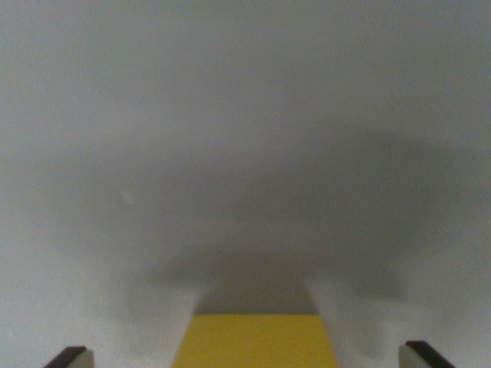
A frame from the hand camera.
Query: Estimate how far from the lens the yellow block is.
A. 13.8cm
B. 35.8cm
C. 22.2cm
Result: A
